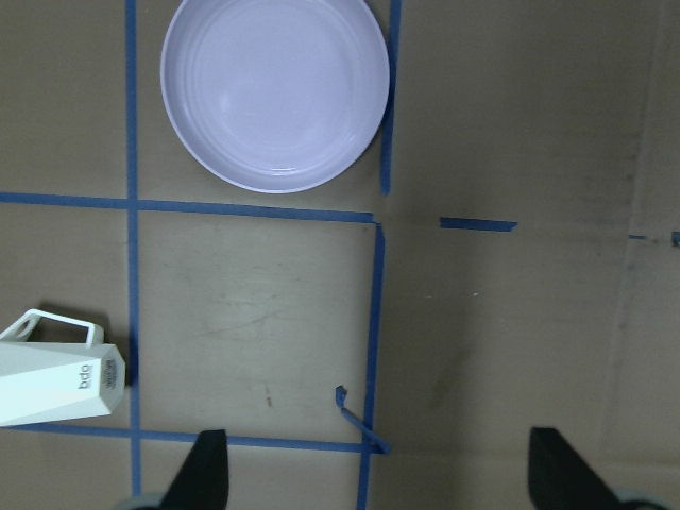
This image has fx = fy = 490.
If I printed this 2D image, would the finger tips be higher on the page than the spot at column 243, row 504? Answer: yes
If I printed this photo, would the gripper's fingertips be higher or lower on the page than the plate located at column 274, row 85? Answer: lower
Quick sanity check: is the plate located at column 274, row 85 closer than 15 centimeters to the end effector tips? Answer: no
